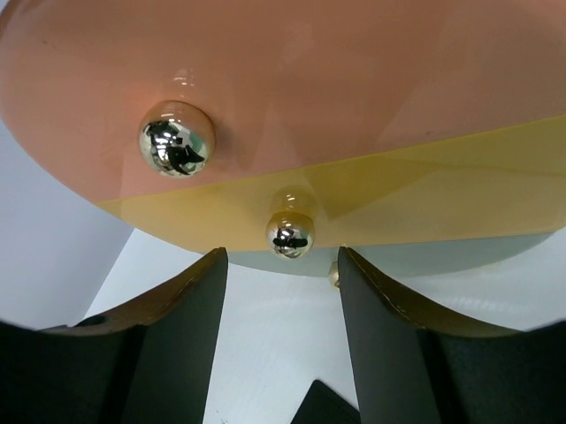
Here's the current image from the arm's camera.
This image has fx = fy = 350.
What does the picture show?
Two black gripper fingers reach toward stacked pink, yellow and pale grey-green panels with shiny round metal knobs, above a white surface.
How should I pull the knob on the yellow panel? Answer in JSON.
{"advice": "Center the fingers around the round knob, close them firmly since it is smooth and could slip, then pull gently straight out."}
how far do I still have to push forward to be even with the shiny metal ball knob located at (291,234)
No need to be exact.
1 centimeter.
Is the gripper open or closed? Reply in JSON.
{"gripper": "open"}
